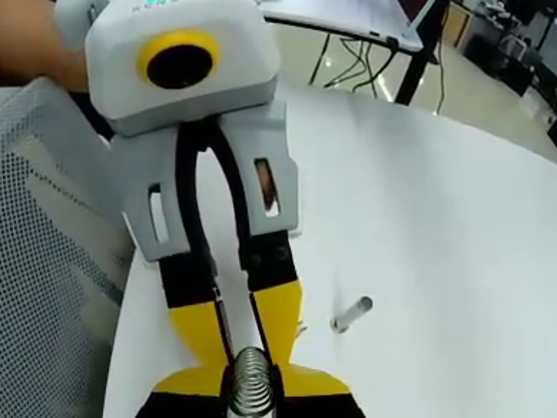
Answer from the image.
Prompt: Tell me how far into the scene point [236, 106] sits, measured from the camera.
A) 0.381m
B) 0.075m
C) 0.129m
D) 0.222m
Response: C

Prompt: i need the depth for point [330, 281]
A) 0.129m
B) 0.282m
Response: B

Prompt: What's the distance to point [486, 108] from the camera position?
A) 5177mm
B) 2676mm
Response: B

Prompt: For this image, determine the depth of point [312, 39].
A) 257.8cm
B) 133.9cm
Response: A

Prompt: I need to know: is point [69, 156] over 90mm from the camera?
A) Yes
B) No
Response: A

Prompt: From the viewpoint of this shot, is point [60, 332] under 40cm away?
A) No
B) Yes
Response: B

